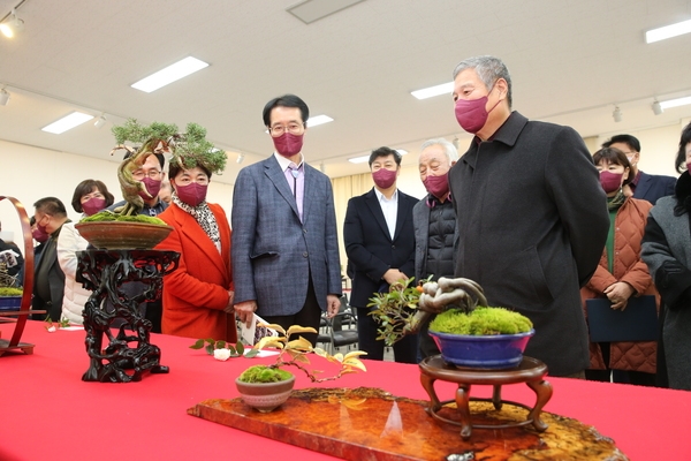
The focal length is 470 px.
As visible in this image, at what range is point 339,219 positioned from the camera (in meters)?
11.8

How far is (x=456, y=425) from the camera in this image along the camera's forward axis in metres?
0.69

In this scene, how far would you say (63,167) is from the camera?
876cm

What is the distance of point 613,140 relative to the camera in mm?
3111

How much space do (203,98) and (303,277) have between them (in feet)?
15.6

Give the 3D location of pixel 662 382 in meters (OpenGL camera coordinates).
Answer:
(1.28, -0.61, -1.91)

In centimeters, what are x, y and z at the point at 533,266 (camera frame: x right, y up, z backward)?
(55, -11, -139)

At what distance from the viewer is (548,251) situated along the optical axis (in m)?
1.42

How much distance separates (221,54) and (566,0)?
10.9ft

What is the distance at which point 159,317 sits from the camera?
2457mm

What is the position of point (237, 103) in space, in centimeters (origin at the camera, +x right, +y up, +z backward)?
(-145, 171, -638)

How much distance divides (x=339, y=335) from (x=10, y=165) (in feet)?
23.0

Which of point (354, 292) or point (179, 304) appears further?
point (354, 292)

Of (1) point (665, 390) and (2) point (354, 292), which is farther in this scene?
(2) point (354, 292)

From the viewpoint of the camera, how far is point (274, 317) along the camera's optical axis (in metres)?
2.09

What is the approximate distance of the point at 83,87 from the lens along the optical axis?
5.74 meters

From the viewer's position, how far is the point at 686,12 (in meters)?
4.32

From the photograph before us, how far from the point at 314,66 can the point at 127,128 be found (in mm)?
4252

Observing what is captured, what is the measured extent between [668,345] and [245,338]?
5.45 ft

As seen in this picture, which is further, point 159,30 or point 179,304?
point 159,30

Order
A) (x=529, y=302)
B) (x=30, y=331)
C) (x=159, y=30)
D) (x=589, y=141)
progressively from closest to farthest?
1. (x=529, y=302)
2. (x=30, y=331)
3. (x=159, y=30)
4. (x=589, y=141)

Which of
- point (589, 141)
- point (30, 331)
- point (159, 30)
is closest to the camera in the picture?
point (30, 331)

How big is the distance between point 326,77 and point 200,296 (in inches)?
166
